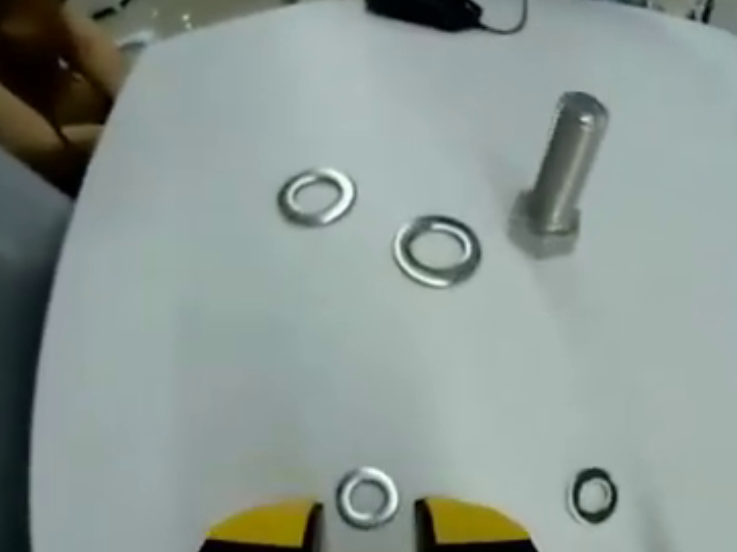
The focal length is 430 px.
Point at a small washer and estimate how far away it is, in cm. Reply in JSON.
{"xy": [371, 498], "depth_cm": 12.6}
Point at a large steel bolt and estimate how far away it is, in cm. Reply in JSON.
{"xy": [560, 176], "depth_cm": 13.9}
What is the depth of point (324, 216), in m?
0.188
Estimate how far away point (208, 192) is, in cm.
20.7
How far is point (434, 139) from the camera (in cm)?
21.3
